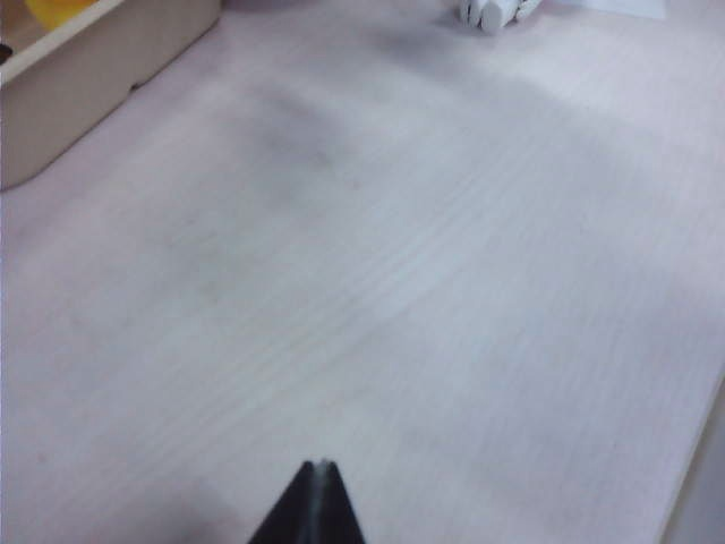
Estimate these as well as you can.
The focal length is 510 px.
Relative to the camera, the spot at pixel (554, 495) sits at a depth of 134 mm.
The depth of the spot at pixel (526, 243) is 179 mm.
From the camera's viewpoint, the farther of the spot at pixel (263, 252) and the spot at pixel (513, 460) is the spot at pixel (263, 252).
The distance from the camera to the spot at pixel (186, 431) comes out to 140 mm.
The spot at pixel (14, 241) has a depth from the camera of 173 mm.
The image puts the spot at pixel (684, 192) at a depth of 194 mm.
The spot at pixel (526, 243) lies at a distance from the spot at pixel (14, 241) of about 174 mm.
